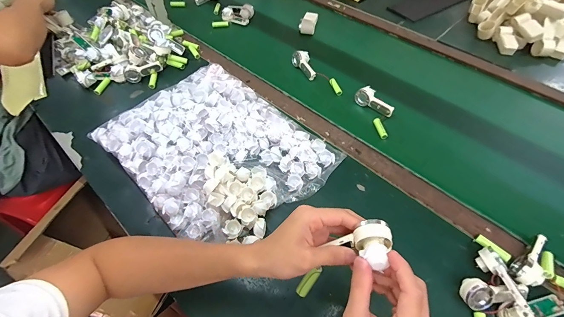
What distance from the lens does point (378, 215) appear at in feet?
1.710

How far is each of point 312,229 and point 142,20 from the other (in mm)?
810

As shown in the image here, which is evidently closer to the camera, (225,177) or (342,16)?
(225,177)

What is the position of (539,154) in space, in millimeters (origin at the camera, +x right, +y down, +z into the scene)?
(697, -11, 780)

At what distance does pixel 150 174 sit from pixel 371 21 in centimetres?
79.2

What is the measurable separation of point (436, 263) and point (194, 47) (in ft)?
2.540

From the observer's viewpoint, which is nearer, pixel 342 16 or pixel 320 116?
pixel 320 116

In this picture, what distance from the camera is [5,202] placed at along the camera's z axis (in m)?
0.851

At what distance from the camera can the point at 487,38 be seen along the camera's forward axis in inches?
31.23

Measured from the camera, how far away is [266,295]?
446 millimetres

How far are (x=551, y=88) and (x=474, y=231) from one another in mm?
533

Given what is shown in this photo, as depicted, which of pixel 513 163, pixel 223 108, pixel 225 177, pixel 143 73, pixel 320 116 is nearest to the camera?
pixel 225 177

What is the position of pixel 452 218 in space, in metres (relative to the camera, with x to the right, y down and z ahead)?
(0.297, 0.104, 0.502)

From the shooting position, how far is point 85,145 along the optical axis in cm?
61.2

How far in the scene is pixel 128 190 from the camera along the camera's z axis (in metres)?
0.567

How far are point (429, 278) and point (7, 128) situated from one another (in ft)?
3.403

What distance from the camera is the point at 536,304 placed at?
415 mm

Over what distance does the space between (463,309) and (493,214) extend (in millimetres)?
587

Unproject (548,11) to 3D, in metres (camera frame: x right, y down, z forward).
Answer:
(0.661, -0.366, 0.717)

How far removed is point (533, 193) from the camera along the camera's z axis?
2.627ft

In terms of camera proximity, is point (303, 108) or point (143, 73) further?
point (143, 73)

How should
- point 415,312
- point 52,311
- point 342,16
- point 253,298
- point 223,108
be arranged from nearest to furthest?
point 415,312, point 52,311, point 253,298, point 223,108, point 342,16

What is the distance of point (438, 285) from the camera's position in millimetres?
436
